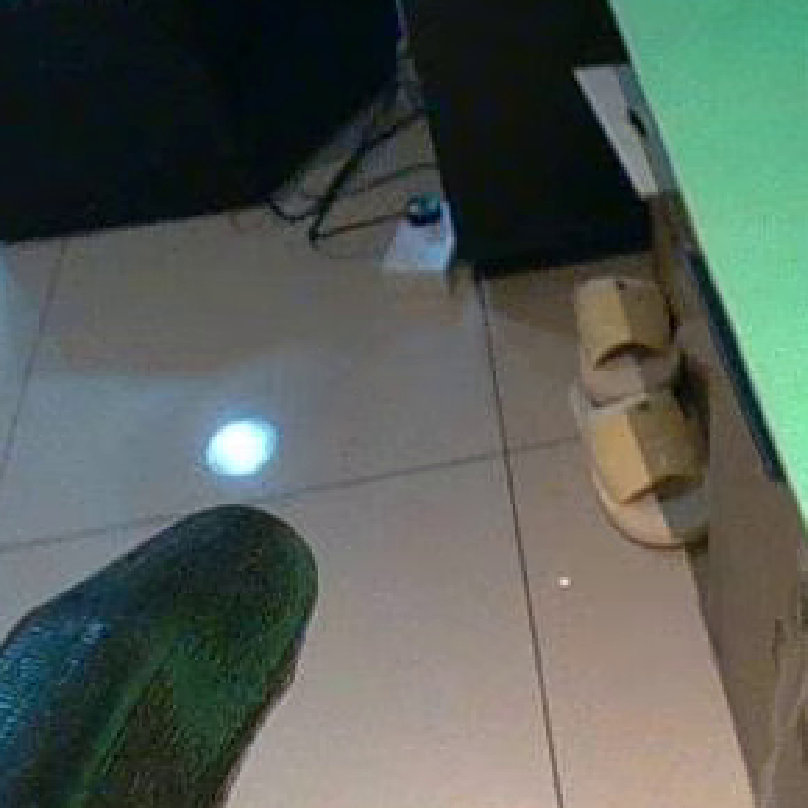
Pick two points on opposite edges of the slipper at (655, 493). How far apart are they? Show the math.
Real span ≈ 14.0 cm
Edge pixels: (629, 397), (670, 547)
Apparent span = sqrt((670 - 629)^2 + (547 - 397)^2) = 156 px
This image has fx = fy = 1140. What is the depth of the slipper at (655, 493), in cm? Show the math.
Distance = focal length * real span / apparent span = 1140 * 14.0 / 156 = 102.3 cm
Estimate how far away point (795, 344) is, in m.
0.36
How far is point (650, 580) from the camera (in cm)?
97.2
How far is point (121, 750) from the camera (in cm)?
6.9
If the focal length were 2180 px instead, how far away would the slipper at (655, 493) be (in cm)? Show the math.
Distance = focal length * real span / apparent span = 2180 * 14.0 / 156 = 195.6 cm
